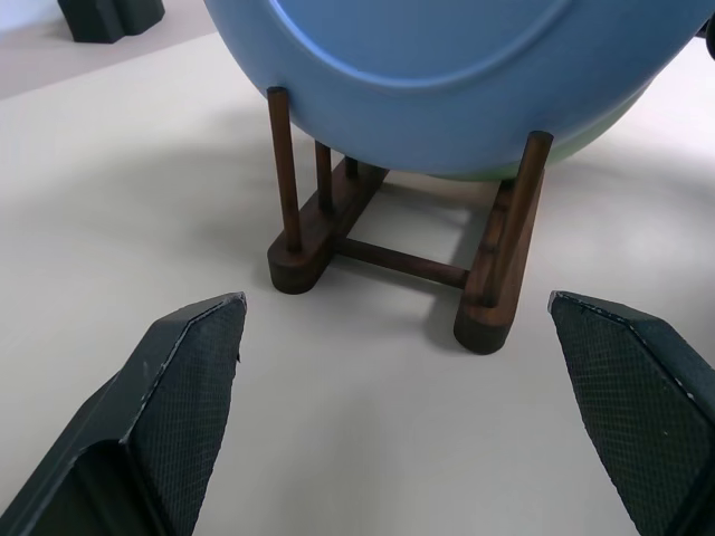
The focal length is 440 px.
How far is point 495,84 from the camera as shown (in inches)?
5.23

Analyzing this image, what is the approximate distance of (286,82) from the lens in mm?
161

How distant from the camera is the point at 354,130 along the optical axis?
163 mm

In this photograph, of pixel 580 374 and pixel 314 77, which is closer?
pixel 580 374

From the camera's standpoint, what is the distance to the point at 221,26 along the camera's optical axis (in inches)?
6.37

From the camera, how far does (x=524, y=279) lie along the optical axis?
0.744 ft

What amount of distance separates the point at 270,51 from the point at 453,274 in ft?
0.395

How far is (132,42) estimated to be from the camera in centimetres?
51.1

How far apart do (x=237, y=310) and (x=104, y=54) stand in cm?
52.5

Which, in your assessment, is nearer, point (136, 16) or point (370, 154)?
point (370, 154)

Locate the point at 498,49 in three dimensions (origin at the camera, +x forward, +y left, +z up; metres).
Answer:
(0.127, -0.041, 0.064)

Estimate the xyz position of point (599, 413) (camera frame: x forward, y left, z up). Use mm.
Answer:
(82, -45, -27)

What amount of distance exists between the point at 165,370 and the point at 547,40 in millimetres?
126

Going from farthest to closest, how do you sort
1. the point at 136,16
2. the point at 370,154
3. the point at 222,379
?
1. the point at 136,16
2. the point at 370,154
3. the point at 222,379

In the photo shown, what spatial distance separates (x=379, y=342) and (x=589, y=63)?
0.128 meters

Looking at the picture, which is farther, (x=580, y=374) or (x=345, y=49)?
(x=345, y=49)

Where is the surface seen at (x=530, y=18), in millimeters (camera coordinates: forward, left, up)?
(121, -48, 69)

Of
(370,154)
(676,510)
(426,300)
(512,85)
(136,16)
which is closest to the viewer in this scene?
(676,510)

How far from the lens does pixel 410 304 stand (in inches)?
8.36

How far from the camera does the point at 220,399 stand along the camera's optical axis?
8.5 centimetres

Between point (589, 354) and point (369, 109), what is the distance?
107 mm

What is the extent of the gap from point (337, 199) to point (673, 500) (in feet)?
0.670

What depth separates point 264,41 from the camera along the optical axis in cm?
15.4
